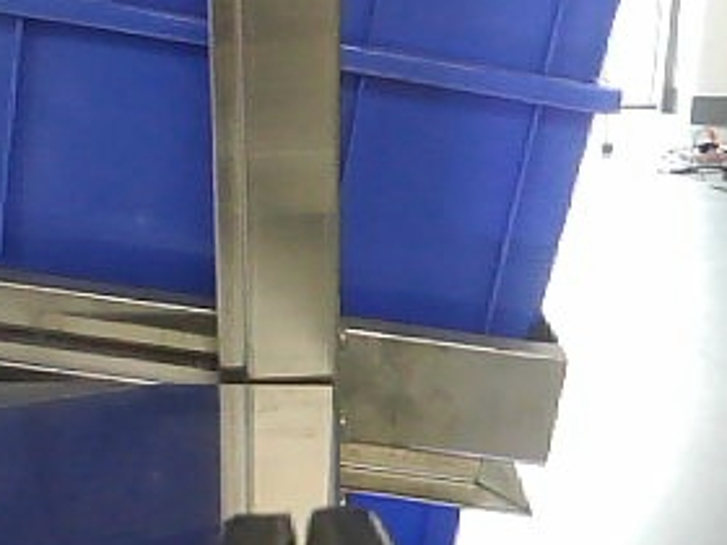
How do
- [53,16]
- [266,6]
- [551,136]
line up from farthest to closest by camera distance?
[551,136] → [53,16] → [266,6]

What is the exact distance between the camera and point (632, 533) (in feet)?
7.772

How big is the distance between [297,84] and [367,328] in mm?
168

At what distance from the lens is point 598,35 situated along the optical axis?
0.718 meters

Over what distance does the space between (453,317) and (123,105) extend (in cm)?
22.9

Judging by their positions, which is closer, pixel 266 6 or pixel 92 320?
pixel 266 6

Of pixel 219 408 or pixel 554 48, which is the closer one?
pixel 219 408

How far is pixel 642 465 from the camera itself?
2604 mm

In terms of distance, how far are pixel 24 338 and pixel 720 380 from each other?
8.291ft

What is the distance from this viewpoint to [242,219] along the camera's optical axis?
64.0cm

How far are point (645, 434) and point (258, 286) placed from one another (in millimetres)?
2210

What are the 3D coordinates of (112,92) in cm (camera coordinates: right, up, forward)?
(-14.0, 10.1, 71.0)

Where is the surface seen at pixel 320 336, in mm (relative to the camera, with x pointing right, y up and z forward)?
(-22, -33, 659)

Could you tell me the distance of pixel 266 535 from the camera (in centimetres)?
11.6

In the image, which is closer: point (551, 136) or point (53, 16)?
point (53, 16)

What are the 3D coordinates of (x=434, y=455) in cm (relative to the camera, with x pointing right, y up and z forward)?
(4.2, -10.8, 75.7)

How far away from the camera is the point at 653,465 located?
260.5 cm

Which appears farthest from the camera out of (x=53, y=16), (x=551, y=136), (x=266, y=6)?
(x=551, y=136)

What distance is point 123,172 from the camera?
0.726 m

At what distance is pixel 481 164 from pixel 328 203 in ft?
0.438

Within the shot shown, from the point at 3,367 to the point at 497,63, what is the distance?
0.316 m

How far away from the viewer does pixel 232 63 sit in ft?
2.020

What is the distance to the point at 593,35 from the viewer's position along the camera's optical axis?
2.365 ft
